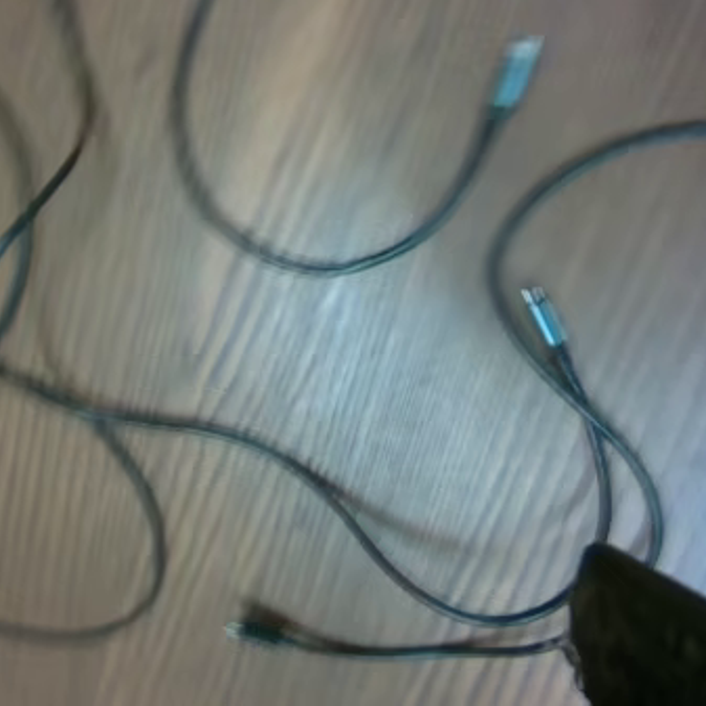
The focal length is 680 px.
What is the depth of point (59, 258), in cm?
37.2
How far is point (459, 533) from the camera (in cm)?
32.8
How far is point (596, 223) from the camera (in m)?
0.29
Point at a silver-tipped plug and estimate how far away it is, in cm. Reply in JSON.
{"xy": [522, 49], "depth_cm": 28.5}
